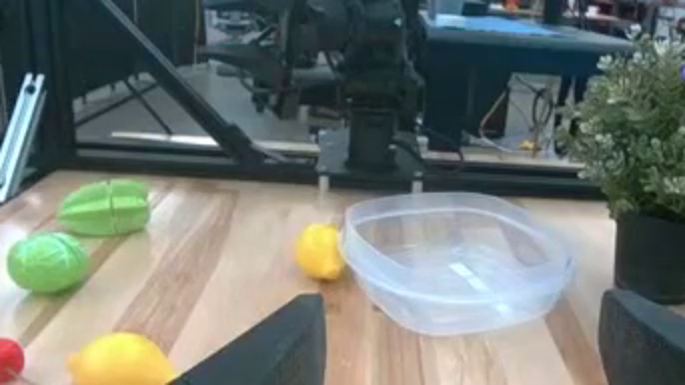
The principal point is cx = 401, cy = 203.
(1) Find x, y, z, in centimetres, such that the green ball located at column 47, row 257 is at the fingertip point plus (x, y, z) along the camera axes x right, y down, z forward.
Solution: (-26.3, 1.9, 34.9)
